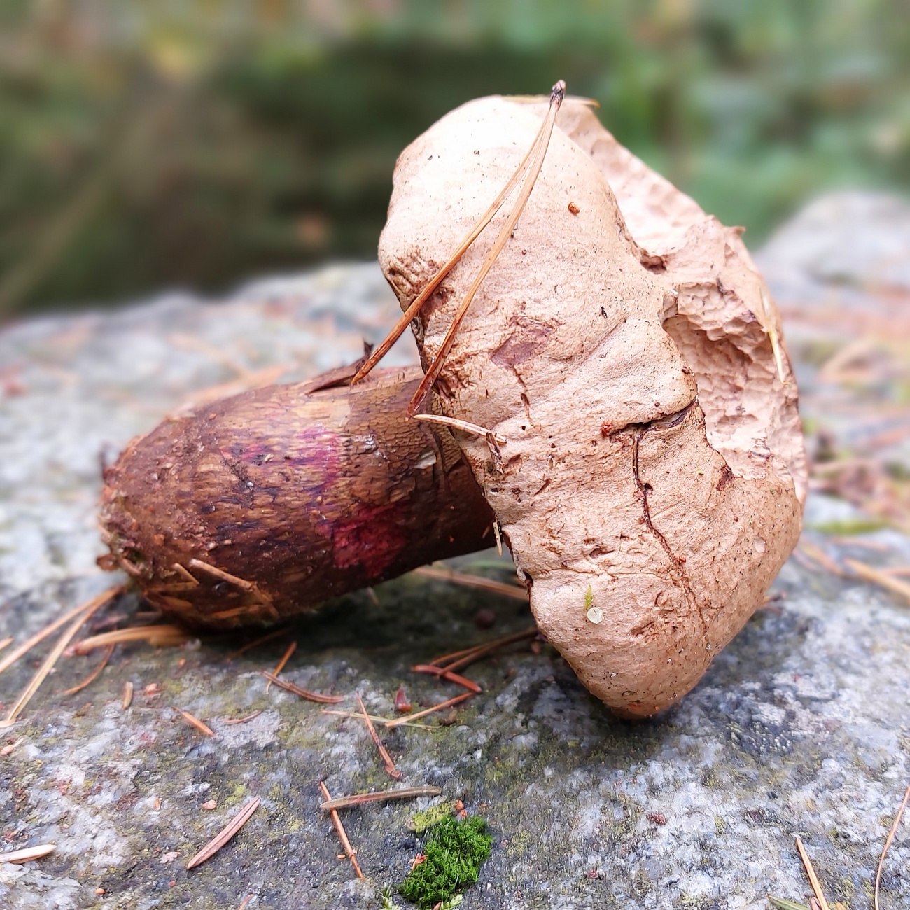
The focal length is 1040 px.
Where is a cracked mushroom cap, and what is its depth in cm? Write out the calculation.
Pixel: (607, 393)
Edge pixels: (493, 97), (707, 666)
Size in the image = sqrt((707 - 493)^2 + (666 - 97)^2) = 608 px
Physical size ≈ 8.5 cm
Distance = focal length * physical size / size in the image = 1040 * 8.5 / 608 = 14.5 cm
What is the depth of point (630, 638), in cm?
14.4
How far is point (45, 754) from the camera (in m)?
0.16
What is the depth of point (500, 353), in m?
0.14
